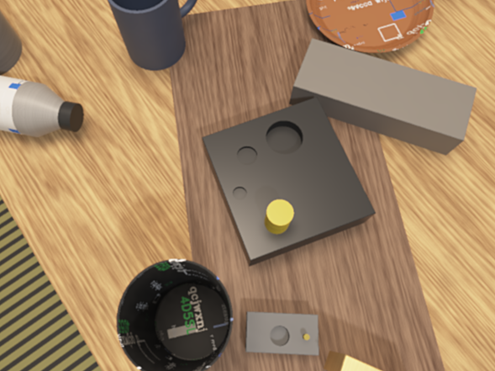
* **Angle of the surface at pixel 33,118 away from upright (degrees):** 38°
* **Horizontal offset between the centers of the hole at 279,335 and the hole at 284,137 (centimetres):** 18.3 centimeters
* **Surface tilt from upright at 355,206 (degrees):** 90°
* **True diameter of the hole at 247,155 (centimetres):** 2.0 centimeters
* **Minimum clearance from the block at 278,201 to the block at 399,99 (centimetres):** 0.4 centimeters
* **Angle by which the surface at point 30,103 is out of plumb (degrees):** 59°
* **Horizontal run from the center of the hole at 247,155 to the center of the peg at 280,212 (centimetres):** 7.1 centimeters
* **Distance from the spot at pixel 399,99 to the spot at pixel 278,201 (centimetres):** 17.5 centimeters
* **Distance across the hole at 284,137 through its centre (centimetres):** 3.6 centimeters
